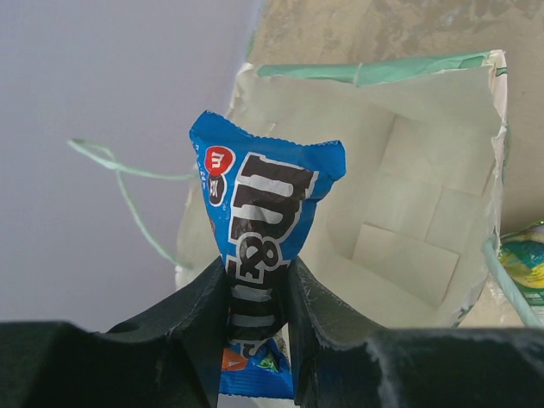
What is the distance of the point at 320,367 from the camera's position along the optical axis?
0.06m

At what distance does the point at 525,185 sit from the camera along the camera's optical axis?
32.6cm

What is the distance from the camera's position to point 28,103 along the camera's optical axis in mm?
309

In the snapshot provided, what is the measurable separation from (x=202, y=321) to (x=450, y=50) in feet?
1.26

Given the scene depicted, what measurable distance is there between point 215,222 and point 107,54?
12.30 inches

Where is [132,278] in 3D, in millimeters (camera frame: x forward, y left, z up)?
(489, 204, -108)

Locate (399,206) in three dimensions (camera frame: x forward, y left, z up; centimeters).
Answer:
(38.9, -14.9, -0.3)

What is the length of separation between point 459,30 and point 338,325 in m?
0.39

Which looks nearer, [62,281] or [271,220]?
[271,220]

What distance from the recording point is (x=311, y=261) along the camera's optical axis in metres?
0.45

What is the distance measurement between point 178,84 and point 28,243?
0.25 m

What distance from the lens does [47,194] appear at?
352 mm

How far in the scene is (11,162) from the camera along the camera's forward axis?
315mm

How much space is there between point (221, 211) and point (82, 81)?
0.30m

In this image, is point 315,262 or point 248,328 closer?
point 248,328

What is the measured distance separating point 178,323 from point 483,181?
36.3 cm

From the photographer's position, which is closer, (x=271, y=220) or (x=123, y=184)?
(x=271, y=220)

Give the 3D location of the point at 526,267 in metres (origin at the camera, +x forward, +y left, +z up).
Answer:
(0.292, -0.227, -0.057)

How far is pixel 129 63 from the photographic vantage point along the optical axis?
1.210ft

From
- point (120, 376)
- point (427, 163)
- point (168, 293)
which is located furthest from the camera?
point (168, 293)

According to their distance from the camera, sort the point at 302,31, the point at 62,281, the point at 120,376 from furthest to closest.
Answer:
the point at 302,31, the point at 62,281, the point at 120,376

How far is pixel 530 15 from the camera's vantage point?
31.6 cm

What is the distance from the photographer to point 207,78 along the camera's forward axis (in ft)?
1.51
